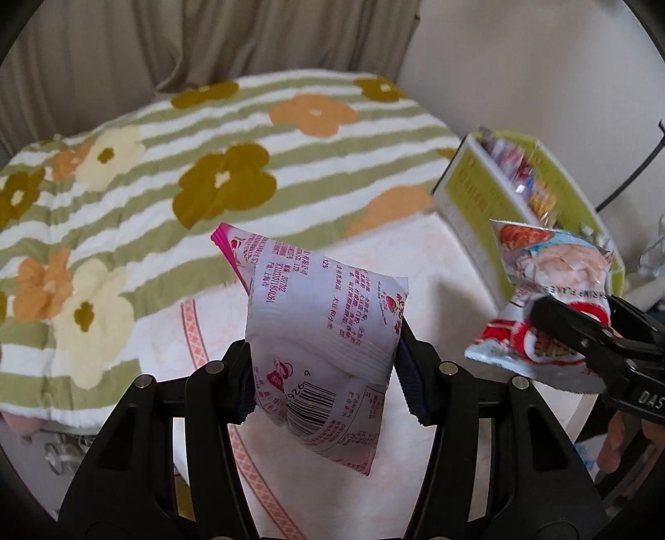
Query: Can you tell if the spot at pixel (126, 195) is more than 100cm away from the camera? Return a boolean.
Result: false
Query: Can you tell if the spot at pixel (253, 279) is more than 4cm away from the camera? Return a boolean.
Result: true
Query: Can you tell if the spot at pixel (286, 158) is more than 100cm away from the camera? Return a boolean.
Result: false
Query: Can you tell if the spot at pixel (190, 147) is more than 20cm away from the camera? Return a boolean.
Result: true
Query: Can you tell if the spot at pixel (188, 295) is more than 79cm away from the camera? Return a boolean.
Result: false
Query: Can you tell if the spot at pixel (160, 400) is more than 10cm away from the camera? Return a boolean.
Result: false
